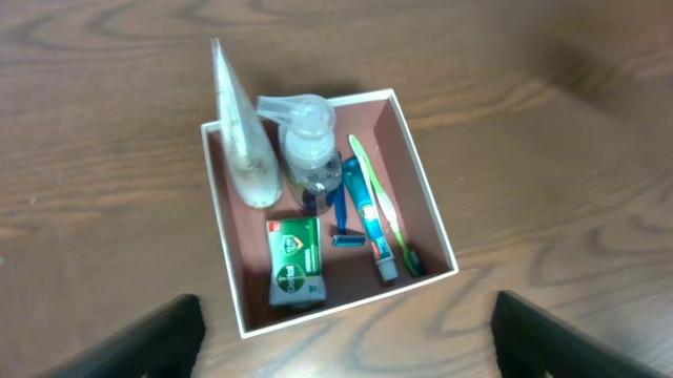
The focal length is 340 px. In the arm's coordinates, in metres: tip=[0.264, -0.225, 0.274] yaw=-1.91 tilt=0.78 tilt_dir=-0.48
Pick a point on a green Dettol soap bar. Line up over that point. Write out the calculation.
Green Dettol soap bar: at (298, 284)
Spot straight below the gripper: (302, 303)
Error right in the image ≈ -0.004 m
Error up in the image ≈ 0.019 m
Image right, in the arm's axes = (cos(yaw), sin(yaw)) = (cos(-1.91), sin(-1.91)) = (-0.333, -0.943)
Image up, in the arm's axes = (-sin(yaw), cos(yaw)) = (0.943, -0.333)
Move = error right * image right + error up * image up = -0.004 * (-0.333, -0.943) + 0.019 * (0.943, -0.333) = (0.019, -0.003) m
Goal = tip + move = (0.264, -0.225) + (0.019, -0.003) = (0.283, -0.228) m
Length of the move = sqrt(0.019^2 + (-0.003)^2) = 0.019 m
Lined up to begin with (within 0.02 m)? 0.019 < 0.02, so yes
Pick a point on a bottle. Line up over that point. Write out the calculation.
Bottle: at (250, 159)
Spot straight below the gripper: (302, 303)
Error right in the image ≈ -0.043 m
Error up in the image ≈ 0.092 m
Image right, in the arm's axes = (cos(yaw), sin(yaw)) = (cos(-1.91), sin(-1.91)) = (-0.333, -0.943)
Image up, in the arm's axes = (-sin(yaw), cos(yaw)) = (0.943, -0.333)
Move = error right * image right + error up * image up = -0.043 * (-0.333, -0.943) + 0.092 * (0.943, -0.333) = (0.101, 0.010) m
Goal = tip + move = (0.264, -0.225) + (0.101, 0.010) = (0.365, -0.215) m
Length of the move = sqrt(0.101^2 + 0.010^2) = 0.101 m
Lined up to begin with (within 0.02 m)? 0.101 >= 0.02, so no
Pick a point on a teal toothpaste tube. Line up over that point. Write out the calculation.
Teal toothpaste tube: at (355, 179)
Spot straight below the gripper: (302, 303)
Error right in the image ≈ 0.056 m
Error up in the image ≈ 0.135 m
Image right, in the arm's axes = (cos(yaw), sin(yaw)) = (cos(-1.91), sin(-1.91)) = (-0.333, -0.943)
Image up, in the arm's axes = (-sin(yaw), cos(yaw)) = (0.943, -0.333)
Move = error right * image right + error up * image up = 0.056 * (-0.333, -0.943) + 0.135 * (0.943, -0.333) = (0.109, -0.098) m
Goal = tip + move = (0.264, -0.225) + (0.109, -0.098) = (0.373, -0.323) m
Length of the move = sqrt(0.109^2 + (-0.098)^2) = 0.147 m
Lined up to begin with (within 0.02 m)? 0.147 >= 0.02, so no
